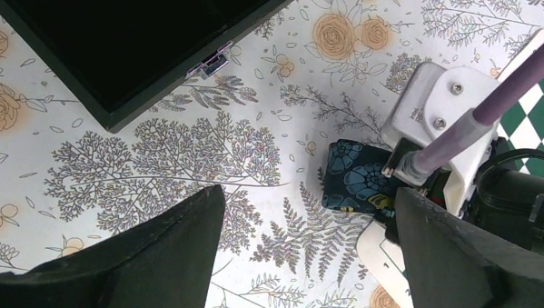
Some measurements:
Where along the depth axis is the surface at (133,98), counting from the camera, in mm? 199 millimetres from the camera.
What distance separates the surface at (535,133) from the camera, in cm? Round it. 40 centimetres.
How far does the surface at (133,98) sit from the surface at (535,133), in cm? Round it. Straight line: 41 centimetres.
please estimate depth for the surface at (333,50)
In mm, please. 318 millimetres.
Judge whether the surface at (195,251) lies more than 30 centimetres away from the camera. no
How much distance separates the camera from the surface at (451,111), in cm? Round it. Roughly 17 centimetres.
